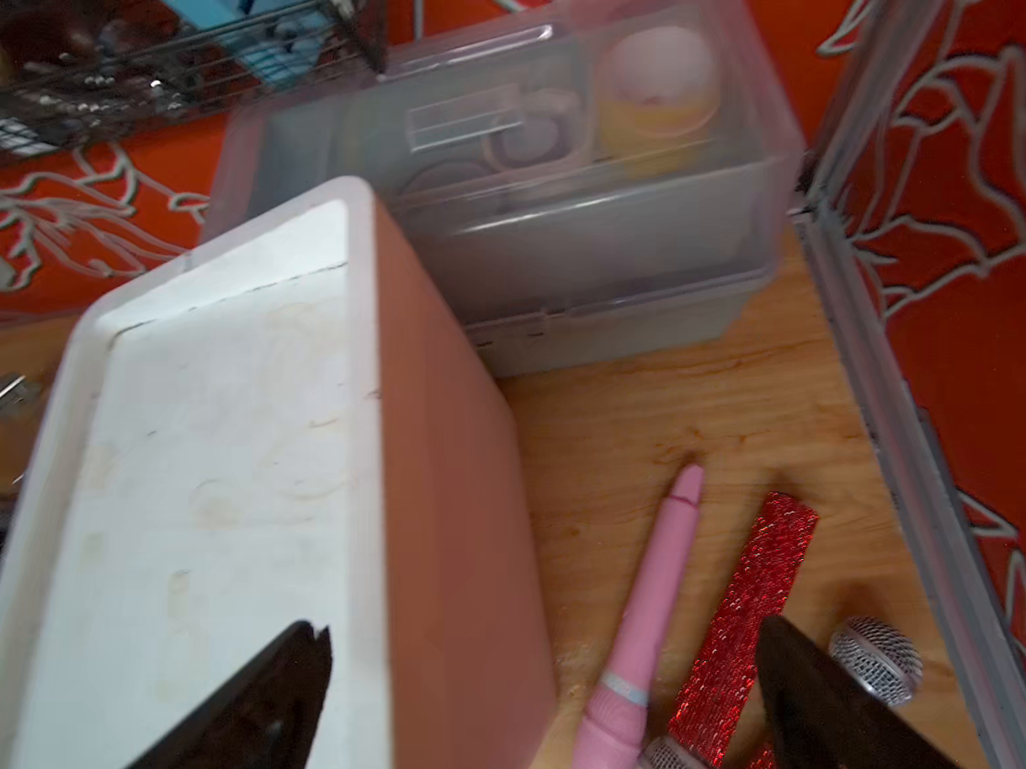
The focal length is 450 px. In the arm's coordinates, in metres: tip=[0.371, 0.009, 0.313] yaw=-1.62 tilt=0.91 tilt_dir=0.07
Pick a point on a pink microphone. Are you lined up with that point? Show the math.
Pink microphone: pixel (609, 734)
Going straight down, the gripper lands at: (599, 623)
Error right in the image ≈ 0.006 m
Error up in the image ≈ -0.065 m
Image right, in the arm's axes = (cos(yaw), sin(yaw)) = (cos(-1.62), sin(-1.62)) = (-0.049, -0.999)
Image up, in the arm's axes = (-sin(yaw), cos(yaw)) = (0.999, -0.049)
Move = error right × image right + error up × image up = 0.006 × (-0.049, -0.999) + (-0.065) × (0.999, -0.049) = (-0.065, -0.003) m
Goal = tip + move = (0.371, 0.009) + (-0.065, -0.003) = (0.306, 0.006) m
Distance to move = √((-0.065)² + (-0.003)²) = 0.065 m
Lined up (within 0.02 m)? 0.065 ≥ 0.02, so no
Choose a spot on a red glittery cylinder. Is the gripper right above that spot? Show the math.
Red glittery cylinder: pixel (716, 690)
Going straight down, the gripper lands at: (599, 623)
Error right in the image ≈ 0.082 m
Error up in the image ≈ -0.038 m
Image right, in the arm's axes = (cos(yaw), sin(yaw)) = (cos(-1.62), sin(-1.62)) = (-0.049, -0.999)
Image up, in the arm's axes = (-sin(yaw), cos(yaw)) = (0.999, -0.049)
Move = error right × image right + error up × image up = 0.082 × (-0.049, -0.999) + (-0.038) × (0.999, -0.049) = (-0.042, -0.080) m
Goal = tip + move = (0.371, 0.009) + (-0.042, -0.080) = (0.329, -0.071) m
Distance to move = √((-0.042)² + (-0.080)²) = 0.090 m
Lined up (within 0.02 m)? 0.090 ≥ 0.02, so no
